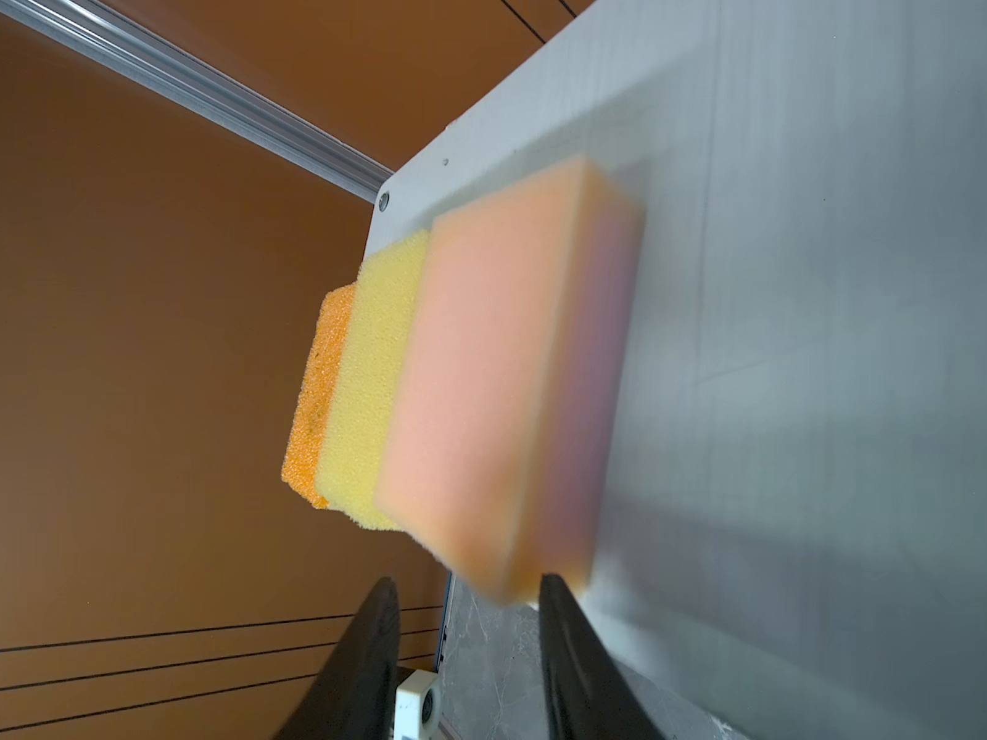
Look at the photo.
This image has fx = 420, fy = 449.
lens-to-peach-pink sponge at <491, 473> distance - 10.5 cm
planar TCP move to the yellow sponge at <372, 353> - left by 4.0 cm, then up by 0.7 cm
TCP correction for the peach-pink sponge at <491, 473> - right by 0.7 cm, then up by 1.6 cm
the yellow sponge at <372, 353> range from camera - 18.4 cm
